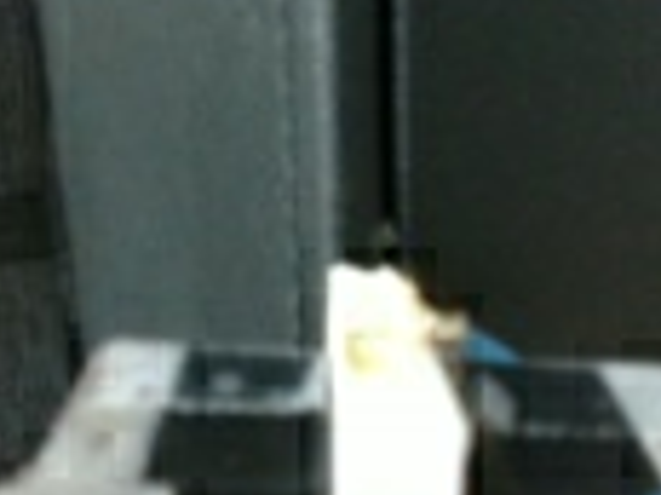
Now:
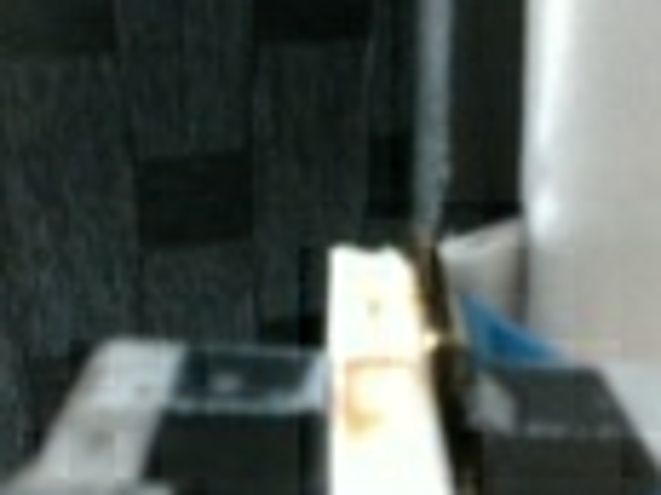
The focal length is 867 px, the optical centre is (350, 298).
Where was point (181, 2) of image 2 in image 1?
out of view
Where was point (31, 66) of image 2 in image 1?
out of view
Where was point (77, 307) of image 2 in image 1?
out of view
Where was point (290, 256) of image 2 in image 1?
out of view
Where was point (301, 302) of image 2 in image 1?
out of view
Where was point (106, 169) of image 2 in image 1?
out of view
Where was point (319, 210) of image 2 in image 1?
out of view
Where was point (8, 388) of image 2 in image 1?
out of view
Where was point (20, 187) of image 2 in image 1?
out of view
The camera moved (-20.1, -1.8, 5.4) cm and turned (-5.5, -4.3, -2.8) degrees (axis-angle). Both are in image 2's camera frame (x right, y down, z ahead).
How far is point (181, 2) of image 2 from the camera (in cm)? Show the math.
In image 1: out of view, so can't triangulate
Depth by eye ~ 23.7 cm
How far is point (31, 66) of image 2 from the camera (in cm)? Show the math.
In image 1: out of view, so can't triangulate
Depth by eye ~ 23.3 cm
